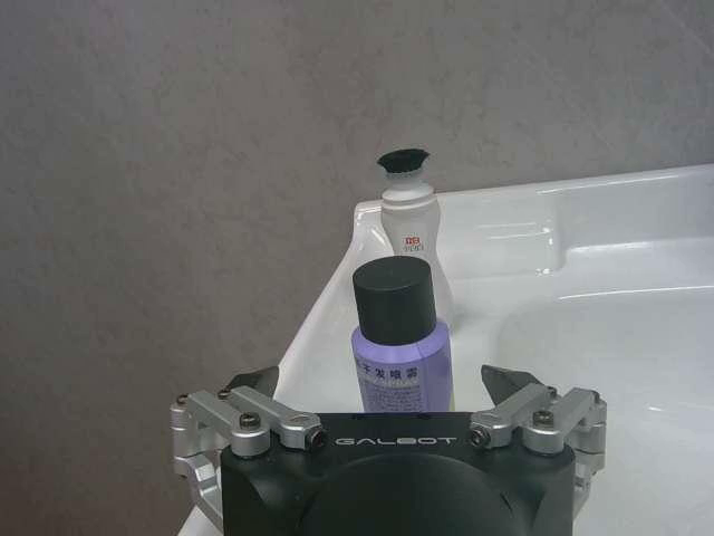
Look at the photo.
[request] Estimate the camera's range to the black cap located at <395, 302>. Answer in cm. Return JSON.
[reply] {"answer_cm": 17.1}
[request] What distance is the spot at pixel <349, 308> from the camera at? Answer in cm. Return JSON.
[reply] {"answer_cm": 35.9}
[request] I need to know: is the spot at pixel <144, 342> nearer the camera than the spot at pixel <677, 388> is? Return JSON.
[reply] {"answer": false}
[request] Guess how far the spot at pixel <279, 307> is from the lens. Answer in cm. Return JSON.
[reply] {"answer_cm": 60.3}
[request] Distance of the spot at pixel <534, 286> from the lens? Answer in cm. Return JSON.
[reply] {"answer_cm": 40.4}
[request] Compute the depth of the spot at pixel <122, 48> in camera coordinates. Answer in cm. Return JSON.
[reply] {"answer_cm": 49.6}
